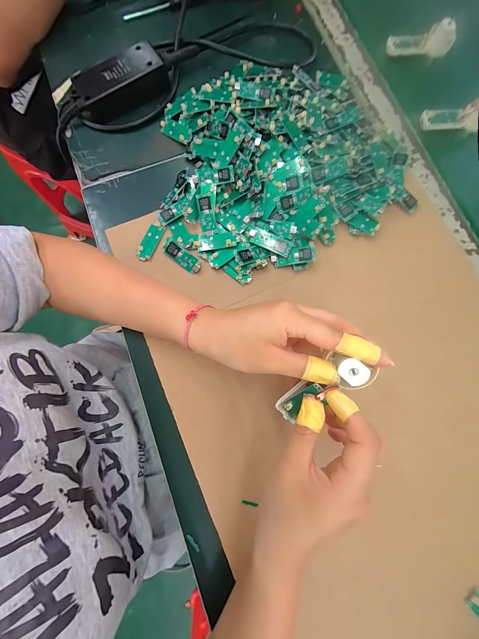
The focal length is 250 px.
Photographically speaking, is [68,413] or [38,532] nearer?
[38,532]

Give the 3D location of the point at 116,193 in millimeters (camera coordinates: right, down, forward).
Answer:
(-163, -168, 329)

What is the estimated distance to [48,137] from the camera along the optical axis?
529 millimetres

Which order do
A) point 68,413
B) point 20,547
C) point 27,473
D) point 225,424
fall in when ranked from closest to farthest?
point 20,547 → point 27,473 → point 68,413 → point 225,424

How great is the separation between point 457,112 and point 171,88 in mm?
390

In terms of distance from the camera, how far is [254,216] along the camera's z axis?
290mm

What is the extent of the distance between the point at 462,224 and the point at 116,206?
45.3cm

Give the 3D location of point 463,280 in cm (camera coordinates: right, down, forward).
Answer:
(27.5, -4.8, 30.4)

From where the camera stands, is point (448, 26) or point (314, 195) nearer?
point (314, 195)

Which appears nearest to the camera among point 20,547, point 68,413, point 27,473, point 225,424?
point 20,547

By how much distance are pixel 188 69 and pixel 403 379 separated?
0.51 meters

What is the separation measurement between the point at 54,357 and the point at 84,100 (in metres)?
0.32

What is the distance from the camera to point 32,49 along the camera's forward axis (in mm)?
355

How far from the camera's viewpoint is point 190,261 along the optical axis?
0.30 meters

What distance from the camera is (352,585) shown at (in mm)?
252

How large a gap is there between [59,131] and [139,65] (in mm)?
138

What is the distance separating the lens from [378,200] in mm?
297

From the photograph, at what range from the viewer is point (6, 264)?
208 millimetres

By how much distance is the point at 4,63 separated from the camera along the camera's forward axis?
1.142 ft

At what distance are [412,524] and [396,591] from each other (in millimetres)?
63

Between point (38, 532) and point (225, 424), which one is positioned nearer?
point (38, 532)

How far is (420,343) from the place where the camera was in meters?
0.32

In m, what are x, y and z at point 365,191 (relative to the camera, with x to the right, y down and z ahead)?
(0.154, -0.156, 0.301)
